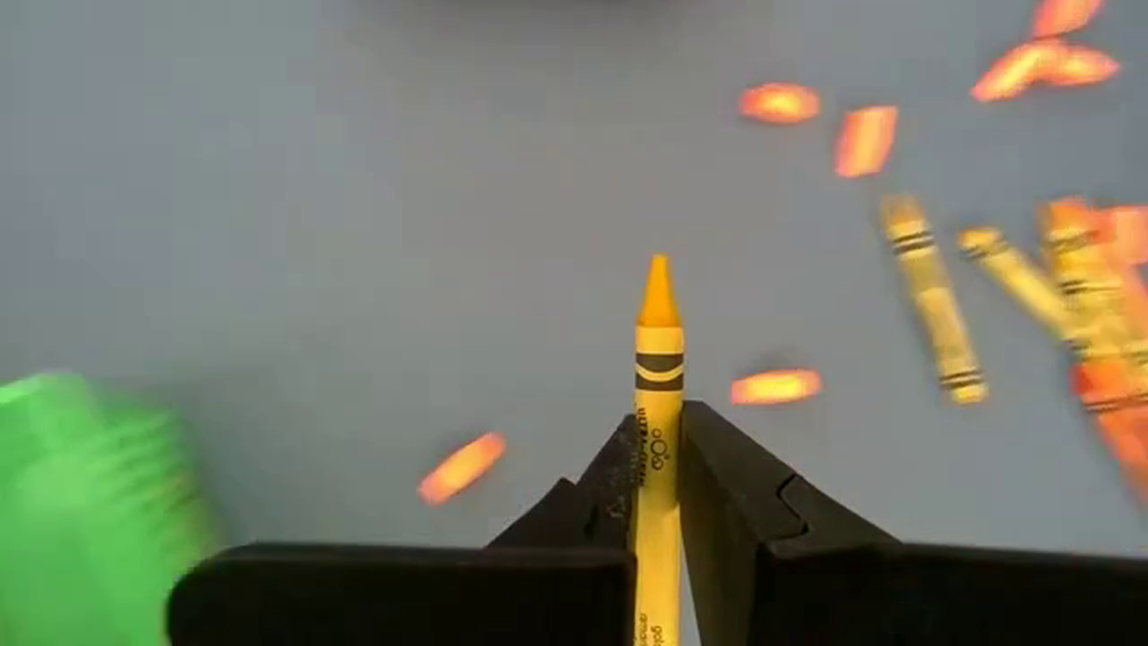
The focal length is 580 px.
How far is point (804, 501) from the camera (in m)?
0.07
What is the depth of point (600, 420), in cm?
22.7
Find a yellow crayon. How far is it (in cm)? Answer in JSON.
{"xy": [906, 226], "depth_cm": 23.9}
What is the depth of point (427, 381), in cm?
21.9
